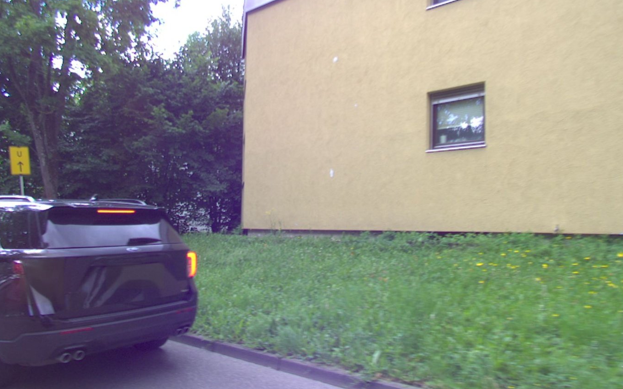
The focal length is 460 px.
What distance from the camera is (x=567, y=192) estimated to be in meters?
7.60

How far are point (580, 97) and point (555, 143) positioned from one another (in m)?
0.74

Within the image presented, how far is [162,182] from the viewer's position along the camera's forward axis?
14221 mm

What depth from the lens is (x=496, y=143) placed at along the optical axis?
8249mm

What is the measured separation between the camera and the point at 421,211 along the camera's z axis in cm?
899

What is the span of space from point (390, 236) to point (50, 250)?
6968 millimetres

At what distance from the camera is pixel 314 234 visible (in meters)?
10.6

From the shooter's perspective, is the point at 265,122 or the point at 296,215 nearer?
the point at 296,215

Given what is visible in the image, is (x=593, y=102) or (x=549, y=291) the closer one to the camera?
(x=549, y=291)

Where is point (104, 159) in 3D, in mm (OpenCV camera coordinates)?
(-6713, -1096, 14425)

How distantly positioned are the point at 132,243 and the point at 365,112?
22.5 ft

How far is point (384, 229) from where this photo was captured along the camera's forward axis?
953 cm

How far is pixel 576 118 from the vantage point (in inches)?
299

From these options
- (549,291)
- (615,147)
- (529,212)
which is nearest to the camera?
(549,291)

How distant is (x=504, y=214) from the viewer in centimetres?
814

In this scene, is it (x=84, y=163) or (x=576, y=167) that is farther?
(x=84, y=163)

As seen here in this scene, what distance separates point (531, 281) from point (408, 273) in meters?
1.51

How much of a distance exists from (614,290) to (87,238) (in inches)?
217

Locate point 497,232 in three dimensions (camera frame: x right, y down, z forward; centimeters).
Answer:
(319, 65, 824)

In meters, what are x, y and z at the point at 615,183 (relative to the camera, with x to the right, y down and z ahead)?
(4.49, -0.15, 7.27)

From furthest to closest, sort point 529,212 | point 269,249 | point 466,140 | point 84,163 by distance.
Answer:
point 84,163 > point 269,249 > point 466,140 > point 529,212

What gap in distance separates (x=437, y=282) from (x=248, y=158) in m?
9.17

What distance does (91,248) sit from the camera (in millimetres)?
3552
